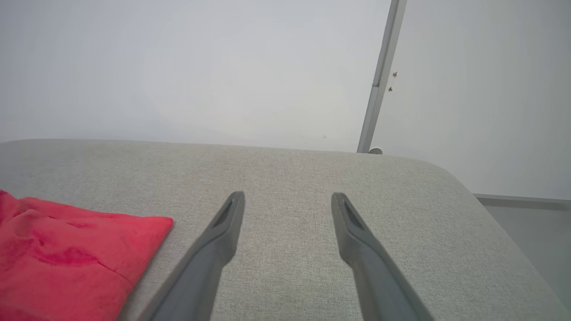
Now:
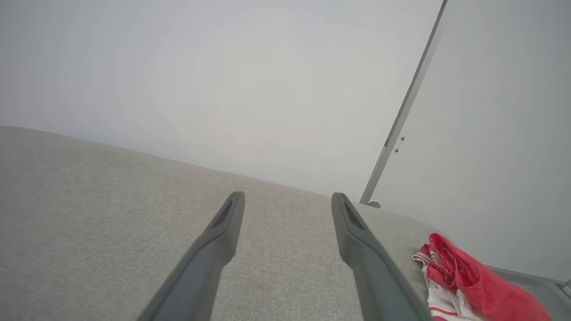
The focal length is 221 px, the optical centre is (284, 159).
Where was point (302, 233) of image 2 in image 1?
[279, 189]
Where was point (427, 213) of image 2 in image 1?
[432, 150]
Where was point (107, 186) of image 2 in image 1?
[96, 177]
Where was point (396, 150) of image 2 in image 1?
[389, 89]
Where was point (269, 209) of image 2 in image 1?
[248, 172]
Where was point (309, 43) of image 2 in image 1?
out of view
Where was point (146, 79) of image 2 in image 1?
[118, 66]
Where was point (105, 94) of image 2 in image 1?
[86, 91]
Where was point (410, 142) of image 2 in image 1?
[403, 78]
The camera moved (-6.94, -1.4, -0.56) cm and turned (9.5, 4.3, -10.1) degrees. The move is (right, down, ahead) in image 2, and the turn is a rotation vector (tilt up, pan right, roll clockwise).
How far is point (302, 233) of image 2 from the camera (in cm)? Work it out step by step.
Same point in image 1: (279, 189)
Lens distortion: small
With the camera's turn undone = (279, 189) rotated by (-9.5, -4.3, 10.1) degrees = (253, 225)
Disparity in x = 253 − 302 = -49 px
Pixels from centre = 253 − 284 = -31 px
Depth = (focal length × move right − pixels from centre × move ahead) / disparity = (221 × (-6.94) − (-31) × (-0.56)) / (-49) = (-1533.74 − 17.36) / (-49) = -1551.1 / (-49) = 31.7 cm
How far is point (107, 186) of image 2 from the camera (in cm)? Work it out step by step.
Same point in image 1: (96, 177)
Lens distortion: small
With the camera's turn undone = (96, 177) rotated by (-9.5, -4.3, 10.1) degrees = (58, 179)
Disparity in x = 58 − 107 = -49 px
Pixels from centre = 58 − 284 = -226 px
Depth = (focal length × move right − pixels from centre × move ahead) / disparity = (221 × (-6.94) − (-226) × (-0.56)) / (-49) = (-1533.74 − 126.56) / (-49) = -1660.3 / (-49) = 33.9 cm
